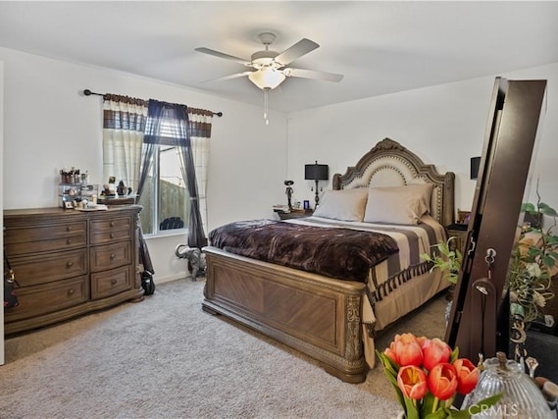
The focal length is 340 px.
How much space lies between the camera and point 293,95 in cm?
483

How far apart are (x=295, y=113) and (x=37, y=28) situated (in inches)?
150

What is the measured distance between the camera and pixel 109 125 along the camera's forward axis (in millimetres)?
3834

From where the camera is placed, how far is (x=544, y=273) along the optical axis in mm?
1061

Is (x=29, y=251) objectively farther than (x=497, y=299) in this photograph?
Yes

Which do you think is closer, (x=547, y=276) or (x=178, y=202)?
(x=547, y=276)

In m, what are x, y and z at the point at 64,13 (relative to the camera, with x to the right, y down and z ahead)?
(-1.56, -1.42, 2.55)

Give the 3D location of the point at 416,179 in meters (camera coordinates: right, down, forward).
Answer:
(1.79, -0.40, 4.42)

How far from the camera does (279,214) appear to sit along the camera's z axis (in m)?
5.44

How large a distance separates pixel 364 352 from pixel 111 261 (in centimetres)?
260

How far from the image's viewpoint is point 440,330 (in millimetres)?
2933

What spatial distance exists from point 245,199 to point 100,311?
101 inches

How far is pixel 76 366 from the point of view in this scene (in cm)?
244

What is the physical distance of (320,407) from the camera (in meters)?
1.97

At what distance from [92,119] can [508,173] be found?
4.01 meters

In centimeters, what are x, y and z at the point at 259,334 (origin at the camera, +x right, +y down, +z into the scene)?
(-16, 106, 293)

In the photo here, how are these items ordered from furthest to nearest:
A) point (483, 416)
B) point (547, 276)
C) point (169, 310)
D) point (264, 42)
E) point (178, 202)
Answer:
point (178, 202) → point (169, 310) → point (264, 42) → point (547, 276) → point (483, 416)

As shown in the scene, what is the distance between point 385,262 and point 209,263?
1699 millimetres

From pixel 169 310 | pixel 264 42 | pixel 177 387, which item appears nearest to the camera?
pixel 177 387

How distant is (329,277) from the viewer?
7.92 feet

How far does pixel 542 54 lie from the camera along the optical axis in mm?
3169

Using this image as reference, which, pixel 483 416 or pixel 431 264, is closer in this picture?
pixel 483 416

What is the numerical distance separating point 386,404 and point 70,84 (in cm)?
403
